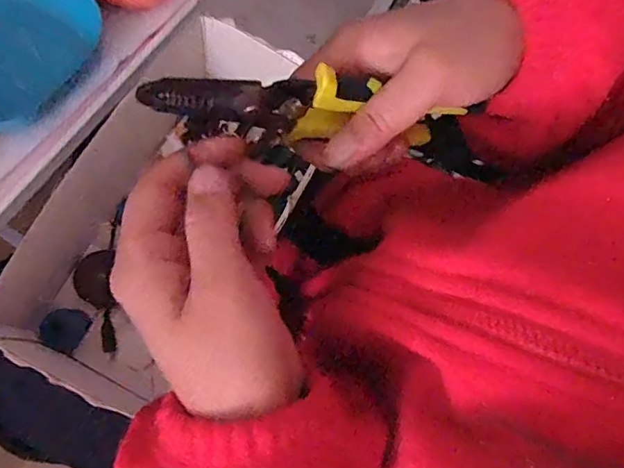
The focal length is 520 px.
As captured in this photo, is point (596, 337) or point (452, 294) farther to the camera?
point (452, 294)

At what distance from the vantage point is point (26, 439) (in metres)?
0.456

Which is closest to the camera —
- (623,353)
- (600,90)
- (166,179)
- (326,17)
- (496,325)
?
(623,353)

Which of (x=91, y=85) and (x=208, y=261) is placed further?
(x=91, y=85)

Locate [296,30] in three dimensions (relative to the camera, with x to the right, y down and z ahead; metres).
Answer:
(-0.033, -0.412, 1.080)

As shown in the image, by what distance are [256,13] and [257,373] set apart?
38.85 inches

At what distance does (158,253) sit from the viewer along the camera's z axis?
0.677ft

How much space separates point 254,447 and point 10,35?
38.6cm

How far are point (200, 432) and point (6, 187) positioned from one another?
0.295m

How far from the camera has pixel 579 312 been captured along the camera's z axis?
7.27 inches

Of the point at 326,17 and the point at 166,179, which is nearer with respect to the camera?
the point at 166,179

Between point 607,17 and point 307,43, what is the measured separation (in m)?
0.922

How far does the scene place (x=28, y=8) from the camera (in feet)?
1.357

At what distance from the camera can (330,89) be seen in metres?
0.234

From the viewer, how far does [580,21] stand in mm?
234

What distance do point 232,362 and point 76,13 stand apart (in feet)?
1.142

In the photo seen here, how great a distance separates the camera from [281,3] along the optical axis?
3.443 ft

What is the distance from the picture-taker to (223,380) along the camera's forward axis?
0.634ft

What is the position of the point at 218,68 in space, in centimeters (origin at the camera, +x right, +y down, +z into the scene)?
(-7.7, -13.6, 43.7)

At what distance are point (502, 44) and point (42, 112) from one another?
0.342 m

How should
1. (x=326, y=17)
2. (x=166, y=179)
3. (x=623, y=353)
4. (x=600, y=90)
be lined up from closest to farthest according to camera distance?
(x=623, y=353) → (x=166, y=179) → (x=600, y=90) → (x=326, y=17)

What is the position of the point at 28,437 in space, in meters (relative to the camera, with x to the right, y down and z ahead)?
(-0.252, 0.180, 0.456)

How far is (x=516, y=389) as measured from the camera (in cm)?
18.8
